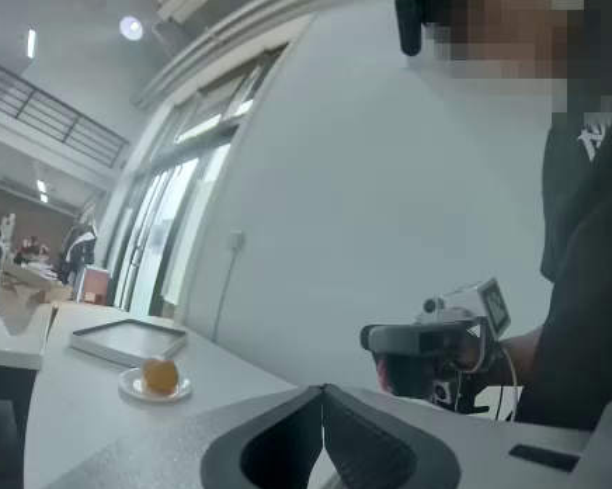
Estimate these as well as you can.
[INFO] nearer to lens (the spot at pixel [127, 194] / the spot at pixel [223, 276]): spot at pixel [223, 276]
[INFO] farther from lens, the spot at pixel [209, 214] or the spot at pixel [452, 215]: spot at pixel [209, 214]
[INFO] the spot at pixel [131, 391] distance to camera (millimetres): 259
